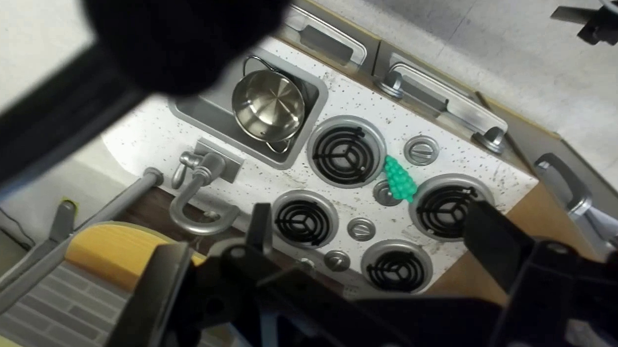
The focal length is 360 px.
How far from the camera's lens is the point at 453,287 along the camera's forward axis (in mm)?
645

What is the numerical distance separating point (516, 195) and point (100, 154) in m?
0.836

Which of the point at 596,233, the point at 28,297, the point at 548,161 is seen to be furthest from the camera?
the point at 548,161

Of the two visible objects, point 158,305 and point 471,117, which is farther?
point 471,117

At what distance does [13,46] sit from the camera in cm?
125.9

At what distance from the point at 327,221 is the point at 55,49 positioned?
45.78 inches

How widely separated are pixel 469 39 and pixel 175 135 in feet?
2.733

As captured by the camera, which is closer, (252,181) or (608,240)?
(608,240)

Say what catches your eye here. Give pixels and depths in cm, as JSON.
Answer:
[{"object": "knob", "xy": [384, 194], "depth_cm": 63.1}, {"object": "burner", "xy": [346, 152], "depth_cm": 61.1}, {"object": "blue toy", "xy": [400, 178], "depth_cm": 58.5}]

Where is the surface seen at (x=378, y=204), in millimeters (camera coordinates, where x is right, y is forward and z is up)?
(125, 652, -56)

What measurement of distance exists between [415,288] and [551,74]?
2.451ft

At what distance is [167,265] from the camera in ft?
0.346

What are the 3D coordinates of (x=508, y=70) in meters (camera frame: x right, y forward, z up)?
(0.564, 1.025, 0.292)

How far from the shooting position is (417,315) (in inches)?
3.54

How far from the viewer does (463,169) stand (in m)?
0.584

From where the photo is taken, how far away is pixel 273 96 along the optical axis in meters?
0.597

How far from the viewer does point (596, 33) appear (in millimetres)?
387

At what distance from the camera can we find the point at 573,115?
1.039 meters
